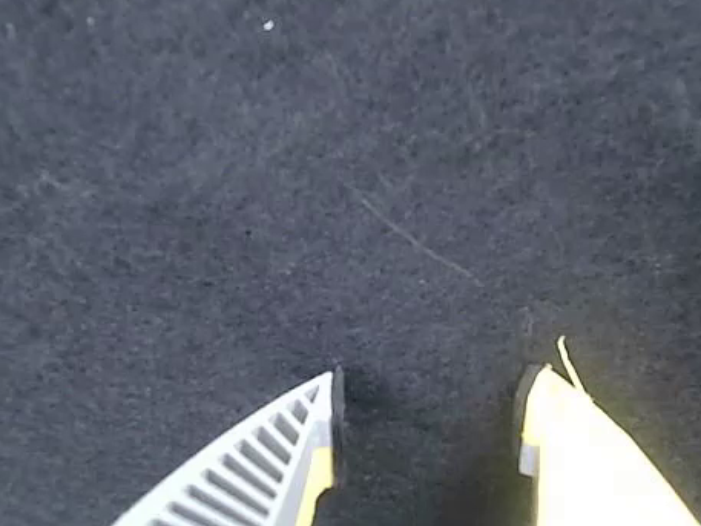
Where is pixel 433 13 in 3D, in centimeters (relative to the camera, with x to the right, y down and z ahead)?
(1.5, -4.5, 12.8)

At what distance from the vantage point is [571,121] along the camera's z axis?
129mm

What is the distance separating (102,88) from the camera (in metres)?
0.140

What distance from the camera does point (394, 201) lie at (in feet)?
0.449

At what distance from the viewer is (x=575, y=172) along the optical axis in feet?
0.428

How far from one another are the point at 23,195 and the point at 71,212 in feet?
0.034

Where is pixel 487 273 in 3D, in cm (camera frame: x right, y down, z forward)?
(2.7, 0.2, 13.8)

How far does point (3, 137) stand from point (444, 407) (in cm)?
10.5

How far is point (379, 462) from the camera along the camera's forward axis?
151mm

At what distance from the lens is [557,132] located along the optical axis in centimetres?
12.9

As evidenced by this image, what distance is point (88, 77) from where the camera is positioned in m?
0.140

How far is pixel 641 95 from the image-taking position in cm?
12.6

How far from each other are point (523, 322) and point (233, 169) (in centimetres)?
6.5

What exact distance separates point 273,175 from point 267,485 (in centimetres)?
6.4

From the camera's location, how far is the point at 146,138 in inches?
5.55

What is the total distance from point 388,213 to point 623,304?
1.94 inches

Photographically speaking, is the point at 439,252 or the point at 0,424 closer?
the point at 439,252

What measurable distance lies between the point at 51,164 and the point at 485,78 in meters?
0.088

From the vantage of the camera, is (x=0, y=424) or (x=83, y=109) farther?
(x=0, y=424)

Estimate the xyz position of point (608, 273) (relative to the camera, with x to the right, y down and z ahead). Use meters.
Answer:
(0.050, 0.002, 0.134)

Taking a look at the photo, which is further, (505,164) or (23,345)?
(23,345)
